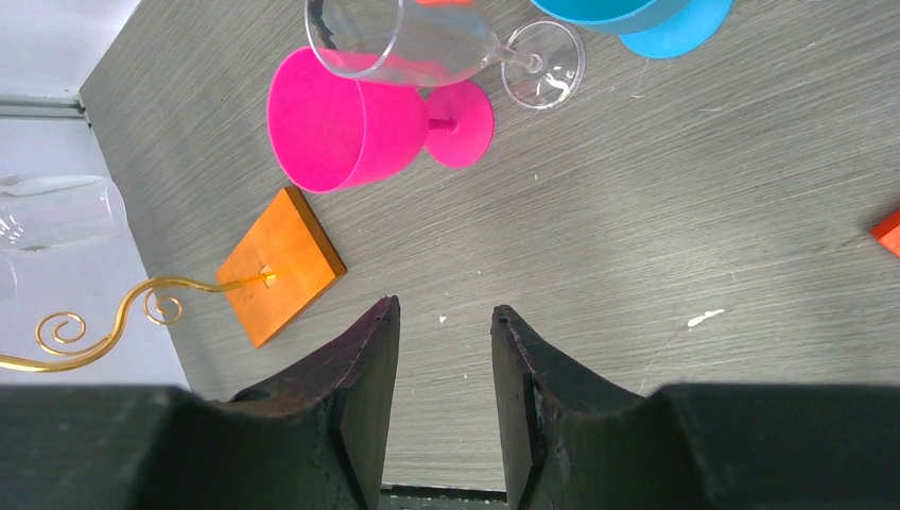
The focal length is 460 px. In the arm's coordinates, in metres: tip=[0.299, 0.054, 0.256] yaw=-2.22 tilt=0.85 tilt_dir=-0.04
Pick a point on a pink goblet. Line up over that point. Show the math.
Pink goblet: at (351, 128)
Spot straight below the gripper: (623, 220)
Gap right in the picture ≈ -0.157 m
Gap up in the picture ≈ 0.066 m
Picture right, in the arm's axes = (cos(yaw), sin(yaw)) = (cos(-2.22), sin(-2.22)) = (-0.605, -0.797)
Picture up, in the arm's axes = (-sin(yaw), cos(yaw)) = (0.797, -0.605)
Move = gap right × picture right + gap up × picture up = -0.157 × (-0.605, -0.797) + 0.066 × (0.797, -0.605) = (0.148, 0.085) m
Target = tip + move = (0.299, 0.054) + (0.148, 0.085) = (0.447, 0.139) m
Length of the move = √(0.148² + 0.085²) = 0.171 m
Already lined up (within 0.02 m)? 0.171 ≥ 0.02, so no
